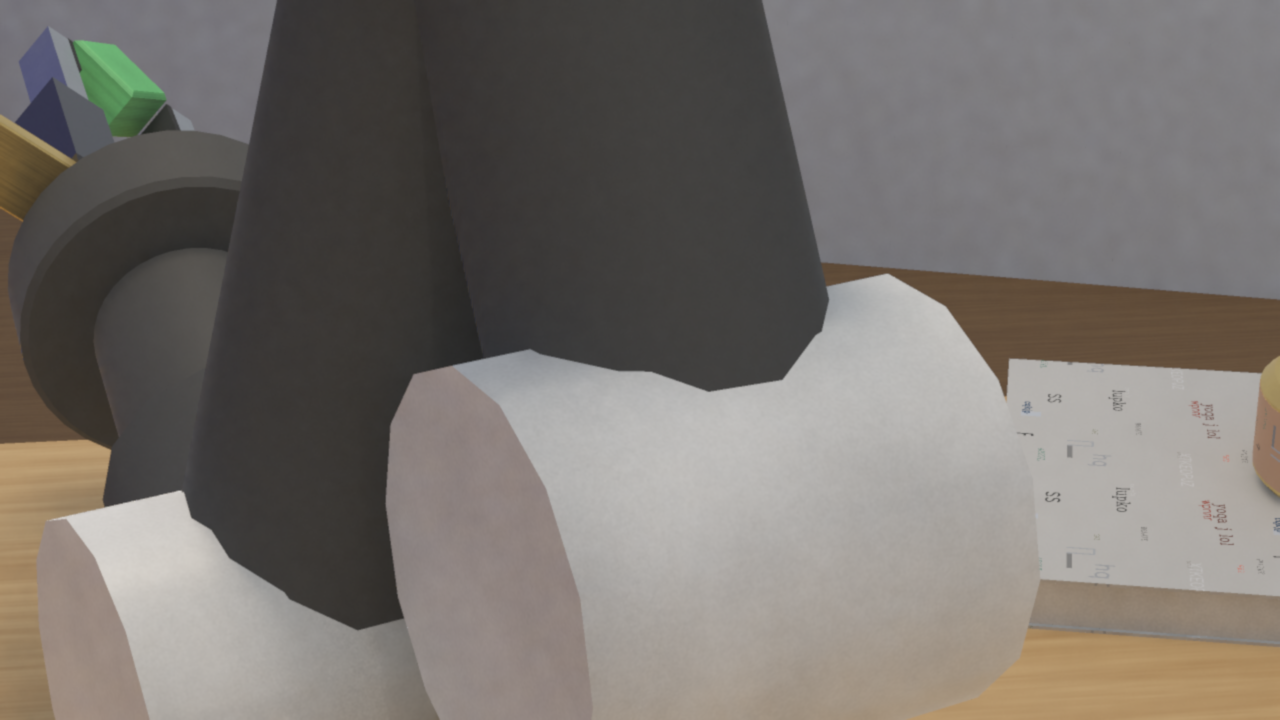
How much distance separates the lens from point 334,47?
447 millimetres

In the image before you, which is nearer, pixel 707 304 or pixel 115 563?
pixel 707 304

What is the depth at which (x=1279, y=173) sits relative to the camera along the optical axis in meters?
2.745

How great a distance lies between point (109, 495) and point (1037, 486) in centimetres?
32.6

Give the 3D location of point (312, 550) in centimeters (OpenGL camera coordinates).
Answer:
(-6.3, -3.7, -47.5)

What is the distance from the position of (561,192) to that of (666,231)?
0.063 feet

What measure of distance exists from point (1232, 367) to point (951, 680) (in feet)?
7.388

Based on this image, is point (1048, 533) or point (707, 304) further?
point (1048, 533)

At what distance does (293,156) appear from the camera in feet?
1.502

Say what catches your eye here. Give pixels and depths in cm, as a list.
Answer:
- block (118,87): 72.6 cm

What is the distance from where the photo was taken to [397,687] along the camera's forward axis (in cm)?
48.4

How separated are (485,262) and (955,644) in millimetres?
107

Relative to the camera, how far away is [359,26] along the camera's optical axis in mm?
444

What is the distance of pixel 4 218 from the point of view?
3066 millimetres

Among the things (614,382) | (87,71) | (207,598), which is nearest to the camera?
(614,382)

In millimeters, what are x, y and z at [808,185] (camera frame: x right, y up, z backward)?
(197, 204, -2882)

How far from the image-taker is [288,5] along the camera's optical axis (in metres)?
0.458

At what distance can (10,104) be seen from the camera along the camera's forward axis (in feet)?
10.148
